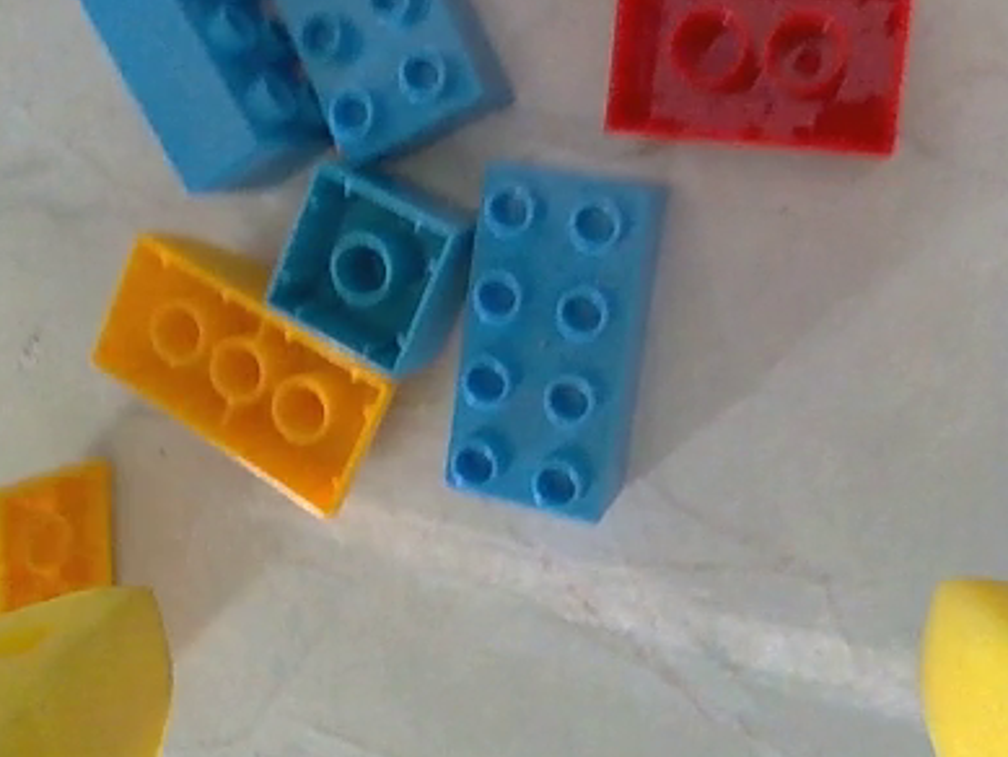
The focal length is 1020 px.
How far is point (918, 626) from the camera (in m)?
0.19
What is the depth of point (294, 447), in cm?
20.8
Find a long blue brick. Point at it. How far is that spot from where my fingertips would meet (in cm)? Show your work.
Where the fingertips would meet: pixel (540, 636), depth ≈ 9.3 cm
Long blue brick: pixel (561, 340), depth ≈ 18.6 cm
Ahead = object depth - fingertip depth = 18.6 - 9.3 = 9.3 cm
Right of the fingertips ≈ 0.5 cm
Down from the fingertips ≈ -1.9 cm
Total distance = sqrt(ahead^2 + right^2 + down^2) = sqrt(9.3^2 + 0.5^2 + (-1.9)^2) = 9.5 cm
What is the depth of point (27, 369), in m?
0.25
